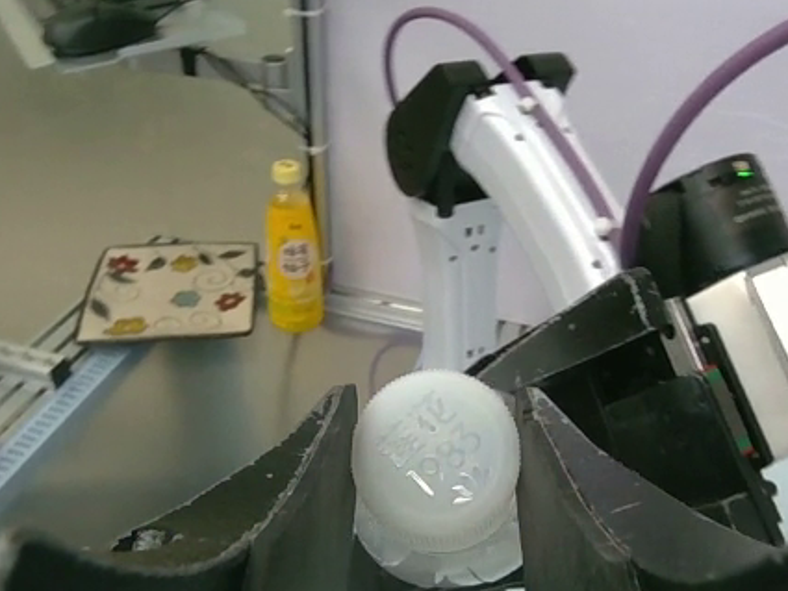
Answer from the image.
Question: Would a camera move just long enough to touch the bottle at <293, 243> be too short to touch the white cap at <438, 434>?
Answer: No.

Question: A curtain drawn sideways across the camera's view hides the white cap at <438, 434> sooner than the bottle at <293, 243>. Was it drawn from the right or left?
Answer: Right.

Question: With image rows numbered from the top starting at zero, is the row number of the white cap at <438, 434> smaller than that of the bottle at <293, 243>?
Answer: No.

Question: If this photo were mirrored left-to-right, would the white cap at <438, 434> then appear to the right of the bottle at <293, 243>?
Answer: No.

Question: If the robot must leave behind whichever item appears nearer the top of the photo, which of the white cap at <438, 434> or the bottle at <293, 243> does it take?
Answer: The white cap.

